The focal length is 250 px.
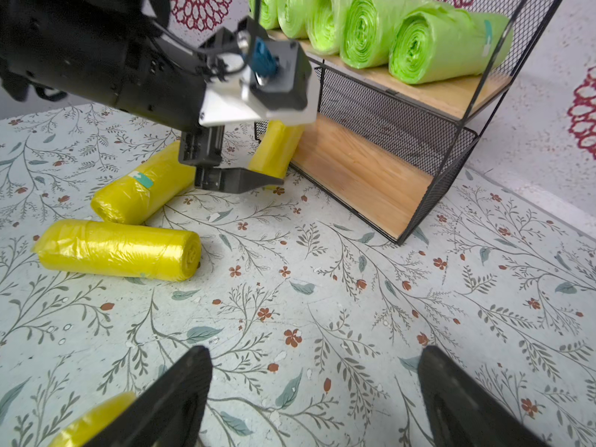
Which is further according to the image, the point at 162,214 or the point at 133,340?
the point at 162,214

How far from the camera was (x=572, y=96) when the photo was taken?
0.341 meters

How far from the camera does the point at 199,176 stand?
0.257 metres

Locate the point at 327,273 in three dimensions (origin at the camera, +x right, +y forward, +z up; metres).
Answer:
(0.035, 0.288, -0.054)

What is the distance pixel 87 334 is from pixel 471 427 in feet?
0.964

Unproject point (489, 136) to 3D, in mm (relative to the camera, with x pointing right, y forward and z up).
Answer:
(363, 446, 153)

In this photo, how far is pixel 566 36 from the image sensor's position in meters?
0.324

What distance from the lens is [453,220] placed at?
356 mm

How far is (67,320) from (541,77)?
670mm

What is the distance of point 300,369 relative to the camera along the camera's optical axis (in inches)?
8.84

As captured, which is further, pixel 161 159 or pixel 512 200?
pixel 512 200

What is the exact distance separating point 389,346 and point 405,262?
0.103 meters

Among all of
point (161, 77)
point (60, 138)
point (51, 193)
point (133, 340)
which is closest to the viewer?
point (161, 77)

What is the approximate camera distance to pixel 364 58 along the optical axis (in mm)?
246

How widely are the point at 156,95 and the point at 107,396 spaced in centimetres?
22.0

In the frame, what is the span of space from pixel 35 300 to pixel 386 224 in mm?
379

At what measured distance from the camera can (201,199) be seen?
35.4cm

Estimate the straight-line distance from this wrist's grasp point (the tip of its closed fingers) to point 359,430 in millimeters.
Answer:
152

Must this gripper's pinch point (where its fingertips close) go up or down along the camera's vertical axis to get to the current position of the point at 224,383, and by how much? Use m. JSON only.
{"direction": "down", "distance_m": 0.076}

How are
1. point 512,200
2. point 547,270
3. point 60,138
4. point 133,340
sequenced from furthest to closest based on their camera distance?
1. point 60,138
2. point 512,200
3. point 547,270
4. point 133,340

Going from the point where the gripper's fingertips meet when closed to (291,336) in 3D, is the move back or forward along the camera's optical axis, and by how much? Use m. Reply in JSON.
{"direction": "forward", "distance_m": 0.147}

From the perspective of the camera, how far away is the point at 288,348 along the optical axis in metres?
0.236

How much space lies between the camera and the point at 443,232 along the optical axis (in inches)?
13.39

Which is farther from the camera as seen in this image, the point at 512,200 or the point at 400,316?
the point at 512,200

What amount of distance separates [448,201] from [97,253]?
0.452 metres

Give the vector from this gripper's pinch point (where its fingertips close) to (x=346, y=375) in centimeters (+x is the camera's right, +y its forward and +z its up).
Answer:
(3.7, 12.7, -7.7)

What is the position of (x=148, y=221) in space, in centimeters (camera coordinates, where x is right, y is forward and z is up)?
(-18.5, 32.4, 0.2)
